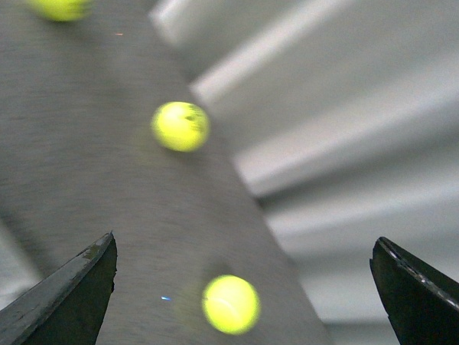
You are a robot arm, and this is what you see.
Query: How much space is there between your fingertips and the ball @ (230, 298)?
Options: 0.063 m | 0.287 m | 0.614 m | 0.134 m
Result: 0.287 m
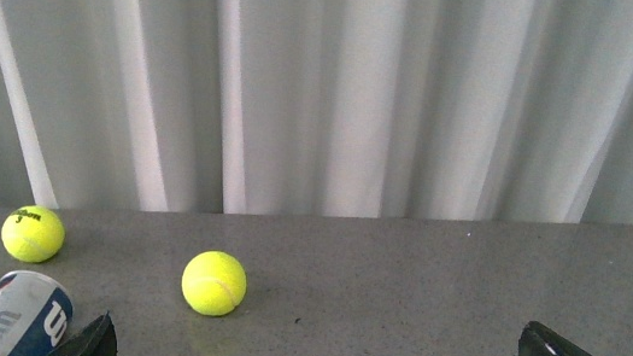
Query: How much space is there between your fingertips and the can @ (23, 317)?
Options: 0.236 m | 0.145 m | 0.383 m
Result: 0.383 m
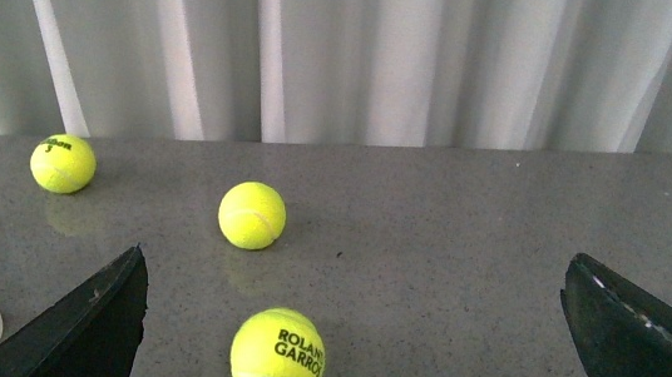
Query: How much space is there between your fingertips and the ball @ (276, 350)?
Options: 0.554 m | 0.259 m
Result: 0.259 m
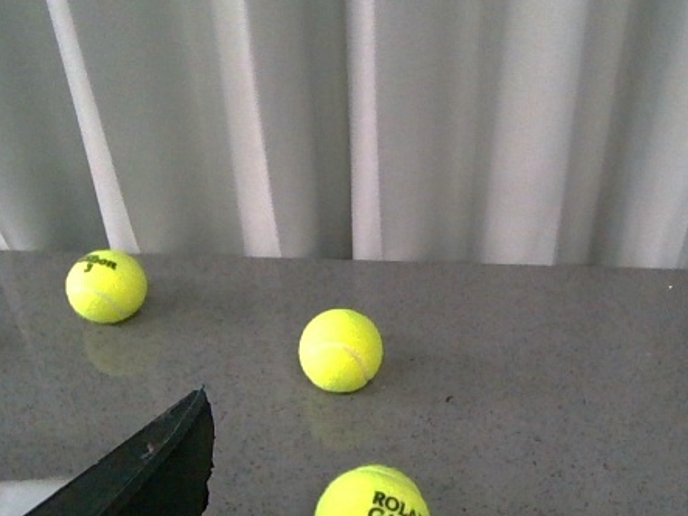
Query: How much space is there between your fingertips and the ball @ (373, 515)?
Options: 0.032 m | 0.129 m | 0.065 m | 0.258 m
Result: 0.258 m
